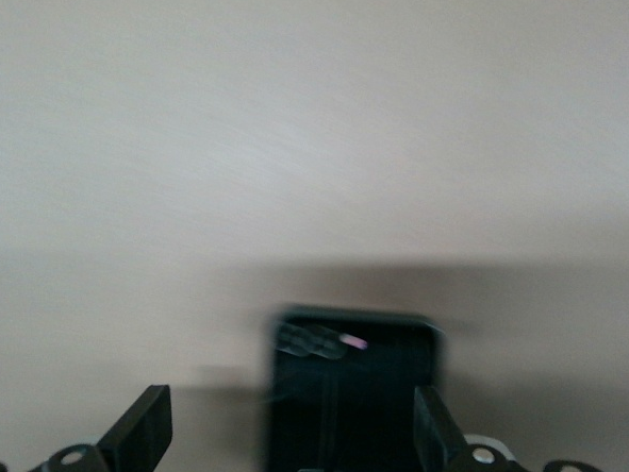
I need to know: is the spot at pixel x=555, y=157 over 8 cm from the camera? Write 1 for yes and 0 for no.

1

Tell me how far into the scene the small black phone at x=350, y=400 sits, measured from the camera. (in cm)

around 16.7 cm

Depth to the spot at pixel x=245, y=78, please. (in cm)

around 17.3 cm

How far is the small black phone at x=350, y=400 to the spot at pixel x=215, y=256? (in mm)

around 83 mm

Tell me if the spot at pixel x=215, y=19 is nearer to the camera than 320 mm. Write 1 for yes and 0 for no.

1

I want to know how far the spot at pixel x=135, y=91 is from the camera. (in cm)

around 17.7 cm

